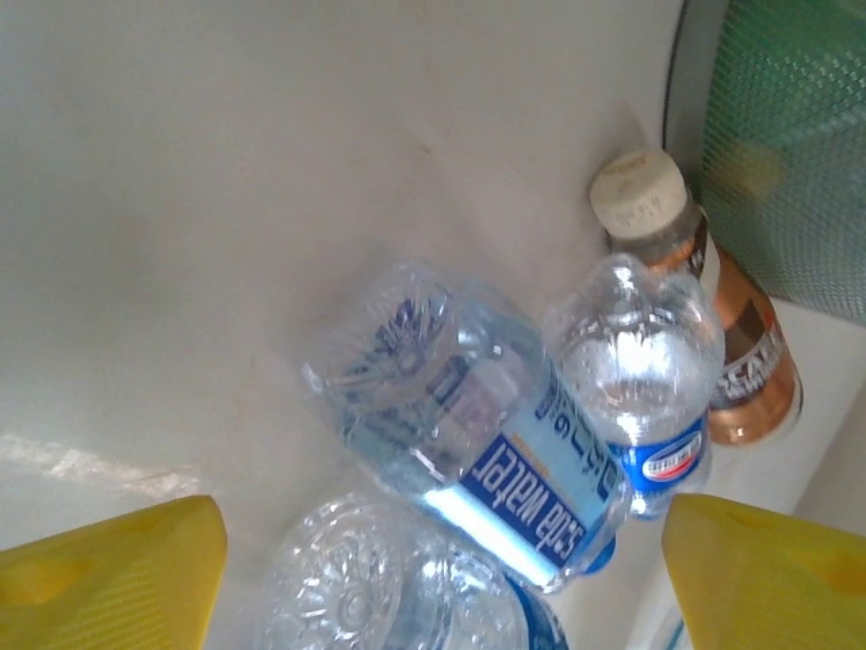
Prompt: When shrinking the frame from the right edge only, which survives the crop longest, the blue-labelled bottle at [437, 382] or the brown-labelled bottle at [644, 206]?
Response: the blue-labelled bottle

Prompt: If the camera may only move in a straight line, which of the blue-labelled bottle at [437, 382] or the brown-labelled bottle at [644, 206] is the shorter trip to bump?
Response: the blue-labelled bottle

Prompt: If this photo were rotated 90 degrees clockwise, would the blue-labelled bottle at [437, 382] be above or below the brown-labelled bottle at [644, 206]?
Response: above

